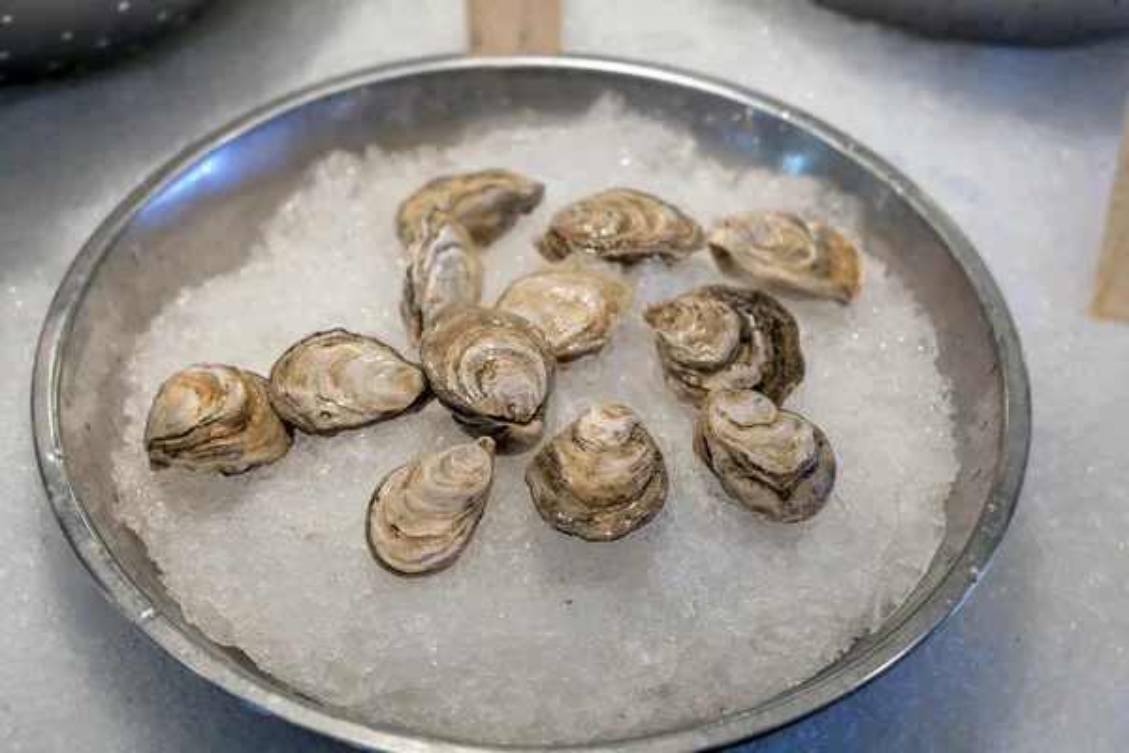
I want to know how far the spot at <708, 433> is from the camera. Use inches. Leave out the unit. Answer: 27.3
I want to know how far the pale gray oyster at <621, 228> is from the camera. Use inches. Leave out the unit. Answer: 30.7
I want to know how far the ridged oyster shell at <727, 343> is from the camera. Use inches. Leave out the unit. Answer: 28.5
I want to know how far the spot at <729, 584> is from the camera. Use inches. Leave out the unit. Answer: 27.2
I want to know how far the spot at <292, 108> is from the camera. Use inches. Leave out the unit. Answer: 32.9
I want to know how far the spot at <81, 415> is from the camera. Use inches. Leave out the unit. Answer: 28.5
